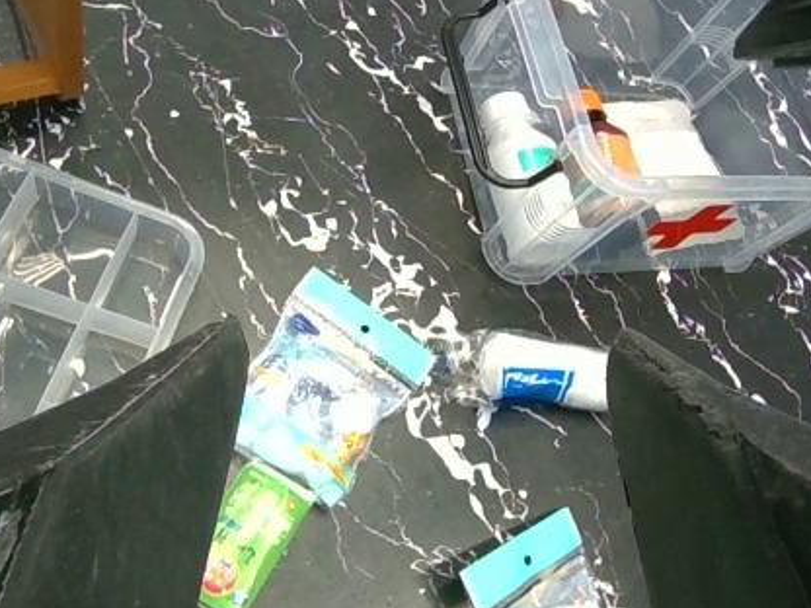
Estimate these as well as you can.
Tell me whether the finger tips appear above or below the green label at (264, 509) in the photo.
Above.
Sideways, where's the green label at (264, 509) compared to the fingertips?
68 mm to the left.
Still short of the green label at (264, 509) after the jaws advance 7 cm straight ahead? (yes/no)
No.
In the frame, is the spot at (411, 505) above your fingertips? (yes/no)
No.
